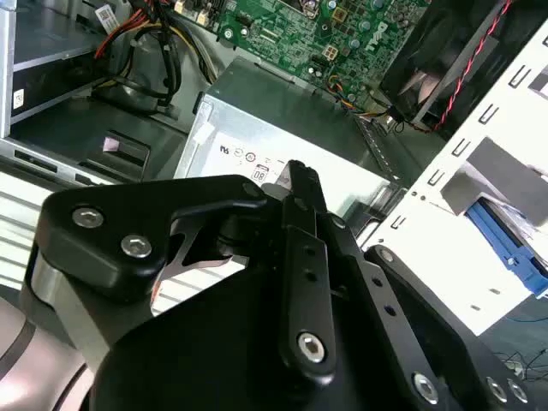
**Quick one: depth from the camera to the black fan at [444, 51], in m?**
around 0.204 metres

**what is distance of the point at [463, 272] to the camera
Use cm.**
around 47.5 centimetres

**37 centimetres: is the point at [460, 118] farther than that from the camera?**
no

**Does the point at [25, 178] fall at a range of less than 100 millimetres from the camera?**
no

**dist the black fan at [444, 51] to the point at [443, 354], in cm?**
around 18.6 centimetres

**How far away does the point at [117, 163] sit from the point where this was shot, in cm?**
around 22.6 centimetres

